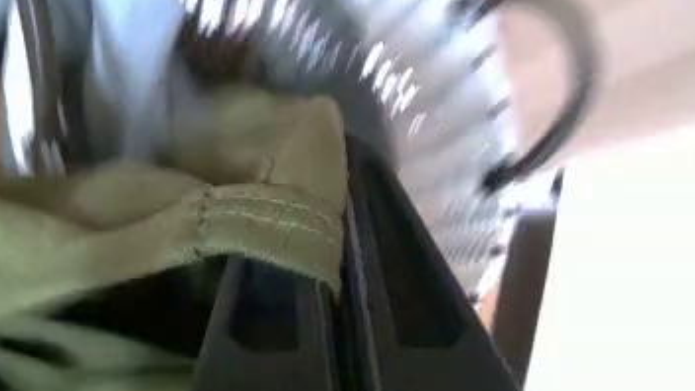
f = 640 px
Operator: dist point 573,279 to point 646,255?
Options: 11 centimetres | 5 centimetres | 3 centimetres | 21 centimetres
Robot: 11 centimetres
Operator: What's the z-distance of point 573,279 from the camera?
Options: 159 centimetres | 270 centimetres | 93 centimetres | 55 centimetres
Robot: 93 centimetres
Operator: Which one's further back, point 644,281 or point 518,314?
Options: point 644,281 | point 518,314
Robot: point 518,314
